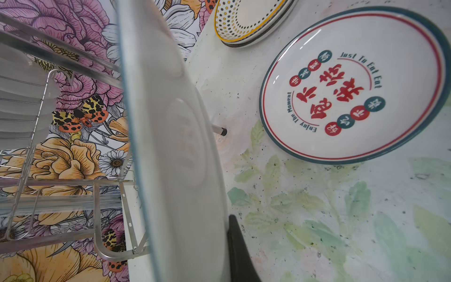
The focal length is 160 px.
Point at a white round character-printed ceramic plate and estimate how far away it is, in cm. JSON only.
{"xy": [356, 85], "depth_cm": 21.0}
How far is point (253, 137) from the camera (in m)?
0.302
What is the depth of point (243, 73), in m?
0.353
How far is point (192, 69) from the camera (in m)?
0.508
